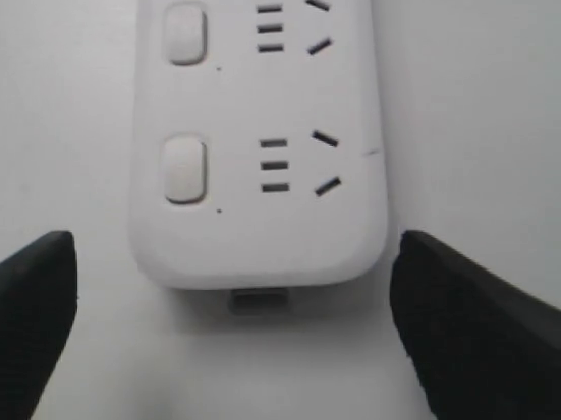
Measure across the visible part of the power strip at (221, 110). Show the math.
Actual span ≈ 7.0 cm
Edges: (134, 110), (378, 110)
Apparent span = 378 - 134 = 244 px
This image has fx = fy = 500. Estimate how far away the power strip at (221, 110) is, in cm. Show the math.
Distance from the camera = focal length * actual span / apparent span = 500 * 7.0 / 244 = 14.3 cm
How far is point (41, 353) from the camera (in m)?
0.101
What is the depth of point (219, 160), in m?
0.138
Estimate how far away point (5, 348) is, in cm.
8.6
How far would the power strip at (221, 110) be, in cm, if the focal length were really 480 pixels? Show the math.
Distance from the camera = focal length * actual span / apparent span = 480 * 7.0 / 244 = 13.8 cm
